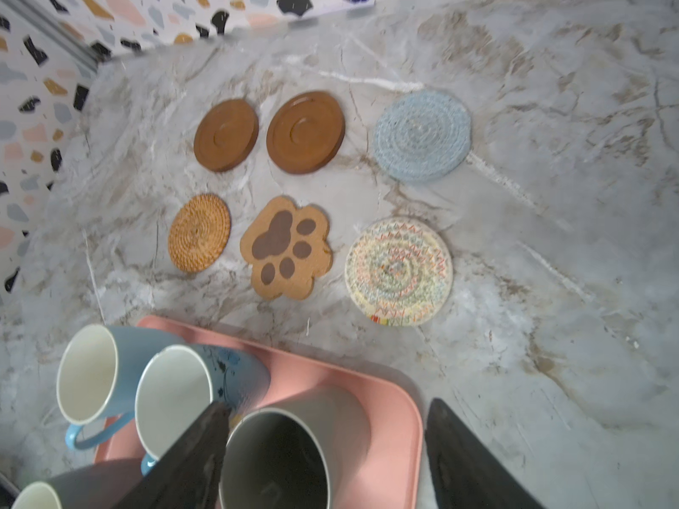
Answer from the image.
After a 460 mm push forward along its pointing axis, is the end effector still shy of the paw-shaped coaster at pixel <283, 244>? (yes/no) No.
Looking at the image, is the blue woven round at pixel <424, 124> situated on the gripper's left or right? Easy: right.
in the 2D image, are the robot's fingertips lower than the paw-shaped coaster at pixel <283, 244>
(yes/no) Yes.
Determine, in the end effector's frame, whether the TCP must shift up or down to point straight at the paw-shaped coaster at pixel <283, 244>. In gripper coordinates, the vertical direction toward the paw-shaped coaster at pixel <283, 244> is down.
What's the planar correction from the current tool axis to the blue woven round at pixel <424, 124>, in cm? The in-plane displacement from the gripper axis to the blue woven round at pixel <424, 124> amounts to 10.5 cm to the right and 6.5 cm up.
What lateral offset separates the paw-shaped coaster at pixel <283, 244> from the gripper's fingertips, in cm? 5.4 cm to the left to line up with the paw-shaped coaster at pixel <283, 244>.
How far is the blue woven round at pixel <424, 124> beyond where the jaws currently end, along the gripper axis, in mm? 279 mm in the pointing direction.
